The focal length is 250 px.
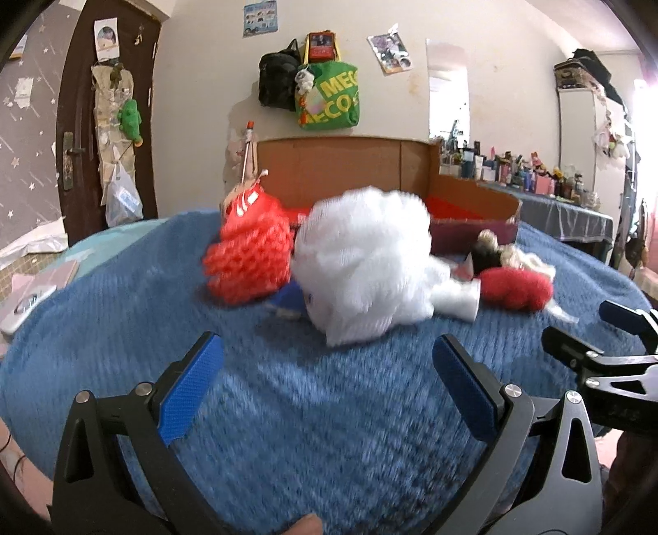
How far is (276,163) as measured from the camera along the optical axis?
439mm

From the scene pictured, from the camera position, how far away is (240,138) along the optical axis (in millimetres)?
1253

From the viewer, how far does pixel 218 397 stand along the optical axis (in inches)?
4.02

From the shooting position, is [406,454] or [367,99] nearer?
[406,454]

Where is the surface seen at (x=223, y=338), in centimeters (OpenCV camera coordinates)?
(-6.4, 4.7, 14.4)

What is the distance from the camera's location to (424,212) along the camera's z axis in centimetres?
14.8

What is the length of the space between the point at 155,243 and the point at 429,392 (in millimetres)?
374

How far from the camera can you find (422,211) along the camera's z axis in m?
0.147

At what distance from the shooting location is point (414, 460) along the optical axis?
0.239 feet

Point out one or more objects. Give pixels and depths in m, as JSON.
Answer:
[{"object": "white pouf", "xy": [362, 264], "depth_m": 0.118}]

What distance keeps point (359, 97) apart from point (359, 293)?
143.3 centimetres

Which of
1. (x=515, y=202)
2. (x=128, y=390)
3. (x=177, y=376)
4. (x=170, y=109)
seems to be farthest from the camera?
(x=170, y=109)

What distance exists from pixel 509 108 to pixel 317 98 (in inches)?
53.50

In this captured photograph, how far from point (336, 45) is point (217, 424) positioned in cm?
151.1

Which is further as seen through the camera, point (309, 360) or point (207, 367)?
point (309, 360)

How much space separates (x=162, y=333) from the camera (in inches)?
5.49

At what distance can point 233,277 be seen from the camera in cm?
16.8

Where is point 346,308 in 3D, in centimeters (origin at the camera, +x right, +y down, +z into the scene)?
(0.9, 2.1, 11.8)
